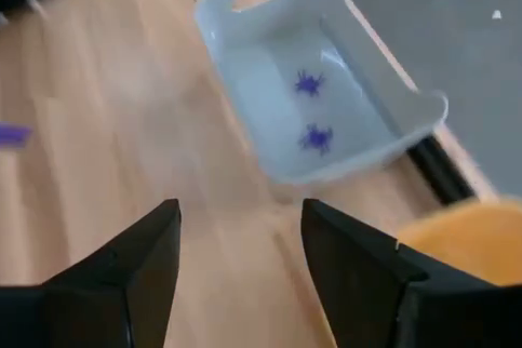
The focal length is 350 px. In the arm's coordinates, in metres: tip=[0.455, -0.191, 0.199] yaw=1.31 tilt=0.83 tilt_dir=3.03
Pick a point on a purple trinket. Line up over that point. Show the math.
Purple trinket: at (5, 133)
Spot straight below the gripper: (264, 281)
Offset right in the image ≈ -0.275 m
Offset up in the image ≈ 0.157 m
Image right, in the arm's axes = (cos(yaw), sin(yaw)) = (cos(1.31), sin(1.31)) = (0.258, 0.966)
Image up, in the arm's axes = (-sin(yaw), cos(yaw)) = (-0.966, 0.258)
Move = offset right × image right + offset up × image up = -0.275 × (0.258, 0.966) + 0.157 × (-0.966, 0.258) = (-0.223, -0.225) m
Target = tip + move = (0.455, -0.191) + (-0.223, -0.225) = (0.232, -0.416) m
Length of the move = √((-0.223)² + (-0.225)²) = 0.317 m
Lined up before the move (within 0.02 m)? 0.317 ≥ 0.02, so no
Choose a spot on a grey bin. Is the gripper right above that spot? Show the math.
Grey bin: at (369, 99)
Spot straight below the gripper: (264, 281)
Offset right in the image ≈ 0.107 m
Offset up in the image ≈ 0.155 m
Image right, in the arm's axes = (cos(yaw), sin(yaw)) = (cos(1.31), sin(1.31)) = (0.258, 0.966)
Image up, in the arm's axes = (-sin(yaw), cos(yaw)) = (-0.966, 0.258)
Move = offset right × image right + offset up × image up = 0.107 × (0.258, 0.966) + 0.155 × (-0.966, 0.258) = (-0.122, 0.143) m
Target = tip + move = (0.455, -0.191) + (-0.122, 0.143) = (0.333, -0.048) m
Length of the move = √((-0.122)² + 0.143²) = 0.188 m
Lined up (within 0.02 m)? 0.188 ≥ 0.02, so no
